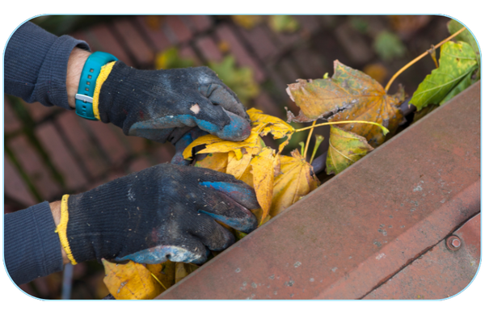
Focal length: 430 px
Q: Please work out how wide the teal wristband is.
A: 19mm
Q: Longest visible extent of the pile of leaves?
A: 451mm
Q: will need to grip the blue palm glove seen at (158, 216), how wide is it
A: 92mm
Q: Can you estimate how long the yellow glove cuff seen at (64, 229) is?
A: 67mm
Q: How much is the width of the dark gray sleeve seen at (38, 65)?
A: 97mm
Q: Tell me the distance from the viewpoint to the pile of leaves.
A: 439mm
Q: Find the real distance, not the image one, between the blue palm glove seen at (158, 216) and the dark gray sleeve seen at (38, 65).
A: 230mm
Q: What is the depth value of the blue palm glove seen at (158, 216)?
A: 402mm
